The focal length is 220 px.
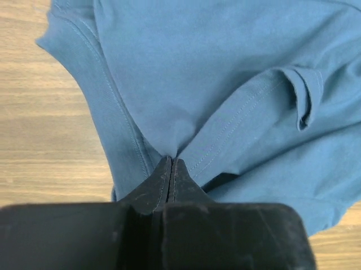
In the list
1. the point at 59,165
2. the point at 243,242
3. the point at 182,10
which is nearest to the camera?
the point at 243,242

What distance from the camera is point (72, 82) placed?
0.18 metres

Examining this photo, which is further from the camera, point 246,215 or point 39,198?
point 39,198

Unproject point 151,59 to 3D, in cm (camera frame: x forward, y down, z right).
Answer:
(16.6, -5.9, -2.3)

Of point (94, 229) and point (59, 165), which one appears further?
point (59, 165)

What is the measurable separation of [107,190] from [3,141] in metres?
0.10

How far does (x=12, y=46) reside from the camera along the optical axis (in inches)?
6.63

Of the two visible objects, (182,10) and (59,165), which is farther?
(59,165)

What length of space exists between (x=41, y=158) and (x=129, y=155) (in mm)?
89

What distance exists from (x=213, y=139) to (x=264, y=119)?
4.4 cm

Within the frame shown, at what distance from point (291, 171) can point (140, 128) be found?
0.416 feet

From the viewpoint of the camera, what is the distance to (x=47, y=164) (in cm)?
19.5

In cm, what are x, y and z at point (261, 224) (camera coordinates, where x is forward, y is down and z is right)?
(3.1, 1.2, 1.1)

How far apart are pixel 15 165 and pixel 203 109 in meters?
0.17

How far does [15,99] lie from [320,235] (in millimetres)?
329

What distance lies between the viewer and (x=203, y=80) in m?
0.17

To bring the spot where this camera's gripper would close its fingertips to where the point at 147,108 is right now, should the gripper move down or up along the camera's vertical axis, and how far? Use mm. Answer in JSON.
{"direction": "up", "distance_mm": 39}

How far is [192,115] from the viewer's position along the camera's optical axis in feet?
0.56

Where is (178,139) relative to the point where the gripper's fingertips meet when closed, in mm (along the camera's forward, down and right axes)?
(14, -15, 3)

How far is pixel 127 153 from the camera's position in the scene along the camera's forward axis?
0.16 m

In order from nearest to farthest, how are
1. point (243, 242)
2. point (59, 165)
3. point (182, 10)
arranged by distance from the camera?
1. point (243, 242)
2. point (182, 10)
3. point (59, 165)

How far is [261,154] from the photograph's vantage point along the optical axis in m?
0.19

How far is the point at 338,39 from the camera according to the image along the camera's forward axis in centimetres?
16.5

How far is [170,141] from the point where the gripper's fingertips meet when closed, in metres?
0.02

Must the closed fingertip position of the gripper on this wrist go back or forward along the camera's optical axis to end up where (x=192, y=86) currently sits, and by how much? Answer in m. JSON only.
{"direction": "forward", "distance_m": 0.023}

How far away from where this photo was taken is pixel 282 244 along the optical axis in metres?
0.03

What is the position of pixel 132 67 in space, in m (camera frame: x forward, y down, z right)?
(0.164, -0.053, -0.037)
